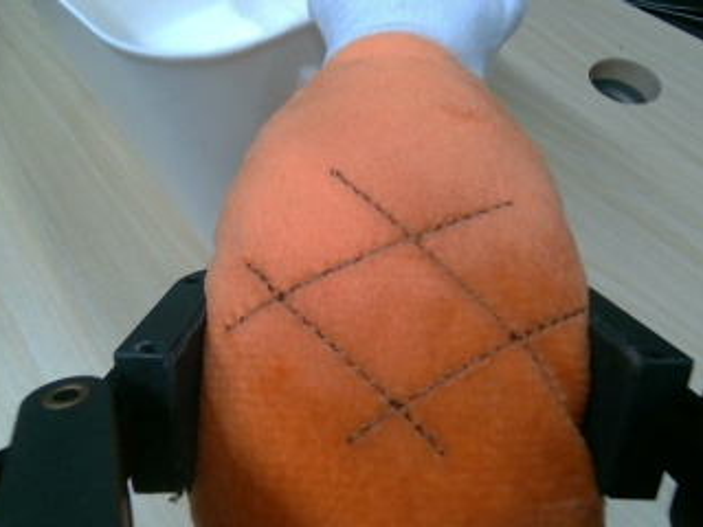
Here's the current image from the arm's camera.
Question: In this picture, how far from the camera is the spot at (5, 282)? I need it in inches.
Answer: 10.1 in

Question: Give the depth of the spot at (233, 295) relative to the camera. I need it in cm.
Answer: 7.3 cm

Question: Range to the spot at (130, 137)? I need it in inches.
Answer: 12.3 in

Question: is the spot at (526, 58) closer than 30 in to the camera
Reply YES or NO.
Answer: YES

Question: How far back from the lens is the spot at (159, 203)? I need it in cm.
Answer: 28.7 cm

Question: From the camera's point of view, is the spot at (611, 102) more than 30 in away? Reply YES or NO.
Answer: NO

